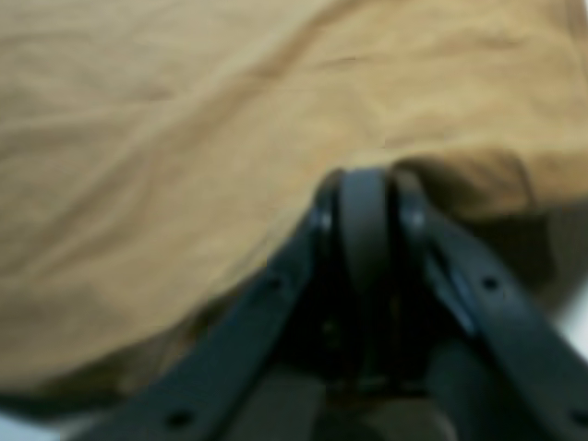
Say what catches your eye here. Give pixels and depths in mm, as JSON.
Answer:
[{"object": "t-shirt", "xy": [117, 143], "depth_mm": 346}]

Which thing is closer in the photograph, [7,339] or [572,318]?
[572,318]

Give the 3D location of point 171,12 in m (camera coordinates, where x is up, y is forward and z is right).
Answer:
(0.153, 0.404, -0.087)

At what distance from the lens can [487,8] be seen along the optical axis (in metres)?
0.289

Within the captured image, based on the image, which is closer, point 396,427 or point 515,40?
point 396,427

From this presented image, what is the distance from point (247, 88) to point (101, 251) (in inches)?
5.06

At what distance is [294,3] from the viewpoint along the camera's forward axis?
14.04 inches

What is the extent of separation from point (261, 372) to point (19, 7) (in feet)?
1.698

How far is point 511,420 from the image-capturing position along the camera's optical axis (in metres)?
0.059

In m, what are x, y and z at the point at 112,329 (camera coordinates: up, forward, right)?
(-0.055, 0.269, -0.088)

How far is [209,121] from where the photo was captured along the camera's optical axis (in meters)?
0.325

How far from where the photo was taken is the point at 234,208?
0.921 feet

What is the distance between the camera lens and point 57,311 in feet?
0.955

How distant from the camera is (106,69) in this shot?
393mm

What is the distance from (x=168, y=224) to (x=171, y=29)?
6.78 inches

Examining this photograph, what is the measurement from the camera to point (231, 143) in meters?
0.308

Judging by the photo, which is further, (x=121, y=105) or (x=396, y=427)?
(x=121, y=105)

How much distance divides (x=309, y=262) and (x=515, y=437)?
0.045 meters
